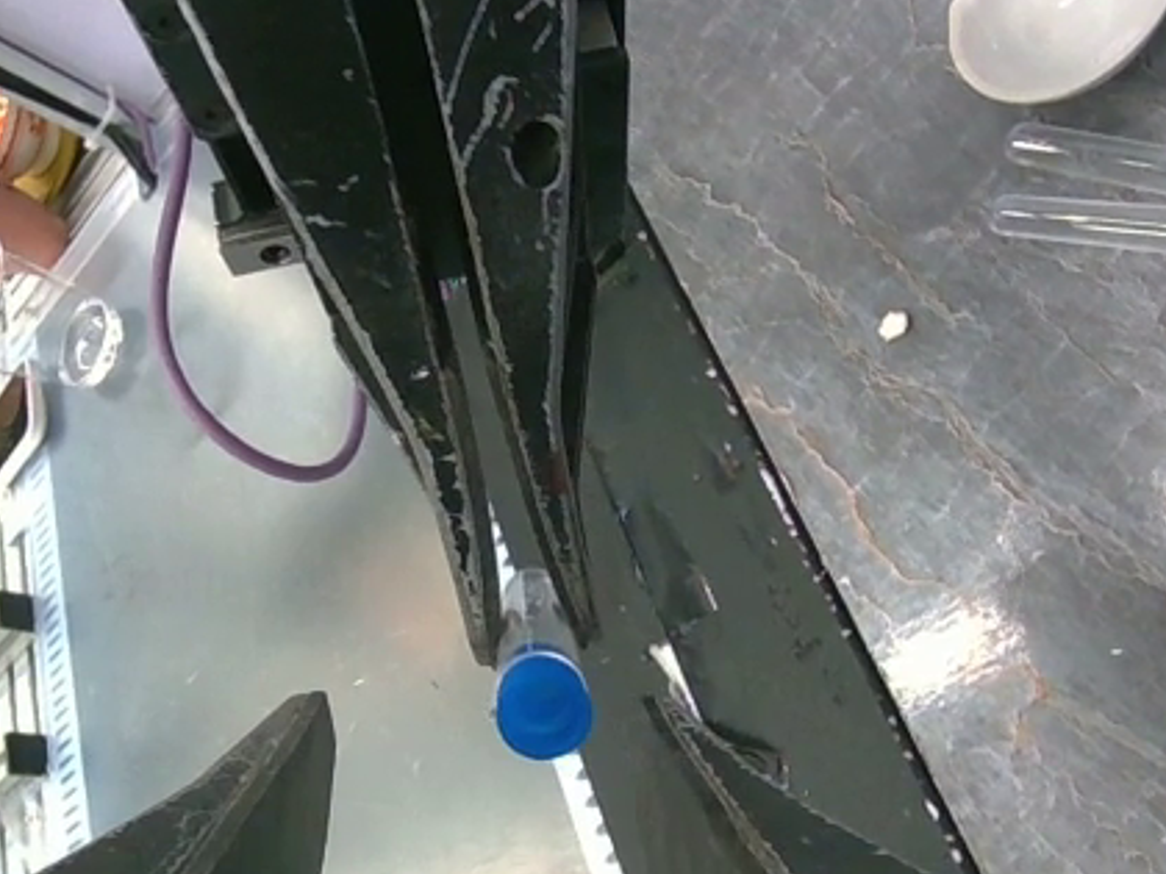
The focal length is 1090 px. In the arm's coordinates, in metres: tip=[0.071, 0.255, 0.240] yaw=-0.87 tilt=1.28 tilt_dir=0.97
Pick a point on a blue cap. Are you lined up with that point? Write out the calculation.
Blue cap: pixel (545, 706)
Spot straight below the gripper: (1014, 813)
Error right in the image: about 0.010 m (measured parallel to the ground, though from here the point appears left of the landing spot)
Error up in the image: about 0.001 m
Image right, in the arm's axes = (cos(yaw), sin(yaw)) = (cos(-0.87), sin(-0.87)) = (0.645, -0.764)
Image up, in the arm's axes = (-sin(yaw), cos(yaw)) = (0.764, 0.645)
Move = error right * image right + error up * image up = 0.010 * (0.645, -0.764) + 0.001 * (0.764, 0.645) = (0.007, -0.007) m
Target = tip + move = (0.071, 0.255) + (0.007, -0.007) = (0.078, 0.248) m
Length of the move = sqrt(0.007^2 + (-0.007)^2) = 0.010 m
Lined up (within 0.02 m)? 0.010 < 0.02, so yes
